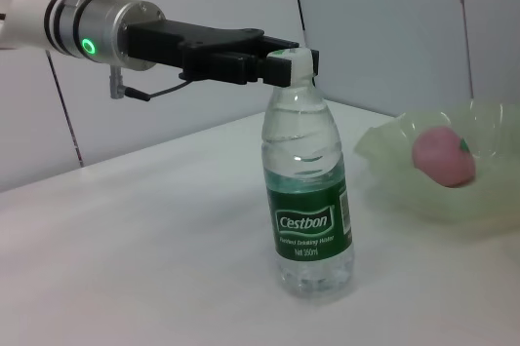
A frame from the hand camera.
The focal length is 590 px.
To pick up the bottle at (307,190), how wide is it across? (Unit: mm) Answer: Roughly 58 millimetres.
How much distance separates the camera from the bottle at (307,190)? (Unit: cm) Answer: Roughly 41.9 centimetres.
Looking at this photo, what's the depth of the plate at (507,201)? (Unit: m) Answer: Roughly 0.530 metres.
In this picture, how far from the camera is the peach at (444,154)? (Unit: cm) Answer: Roughly 57.9 centimetres.
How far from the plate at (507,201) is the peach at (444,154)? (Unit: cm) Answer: Roughly 7.7 centimetres.
